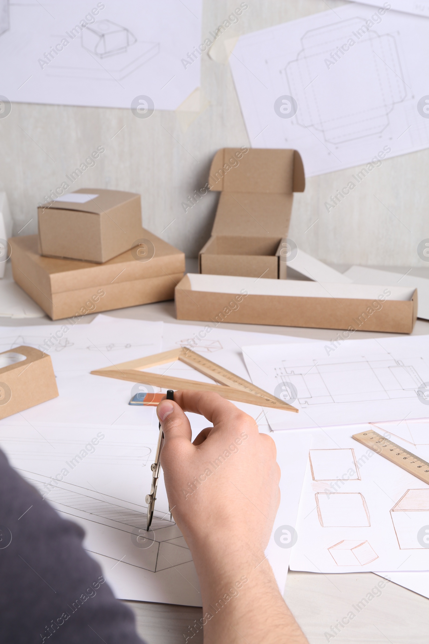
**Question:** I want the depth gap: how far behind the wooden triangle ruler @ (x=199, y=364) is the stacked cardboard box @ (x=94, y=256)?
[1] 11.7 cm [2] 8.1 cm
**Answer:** [1]

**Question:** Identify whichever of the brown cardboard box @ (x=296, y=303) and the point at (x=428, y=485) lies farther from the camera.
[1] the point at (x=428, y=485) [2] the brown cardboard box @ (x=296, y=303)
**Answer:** [2]

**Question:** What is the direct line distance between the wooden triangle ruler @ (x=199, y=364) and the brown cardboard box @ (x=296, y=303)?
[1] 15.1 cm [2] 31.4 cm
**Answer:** [1]

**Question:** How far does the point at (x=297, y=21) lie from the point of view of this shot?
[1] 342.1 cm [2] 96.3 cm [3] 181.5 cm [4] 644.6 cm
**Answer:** [2]

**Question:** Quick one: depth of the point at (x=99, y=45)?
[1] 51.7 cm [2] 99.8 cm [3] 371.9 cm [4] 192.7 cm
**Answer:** [2]

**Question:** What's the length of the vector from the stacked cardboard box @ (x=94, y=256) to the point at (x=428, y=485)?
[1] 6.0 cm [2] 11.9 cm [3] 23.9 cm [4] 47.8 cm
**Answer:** [4]

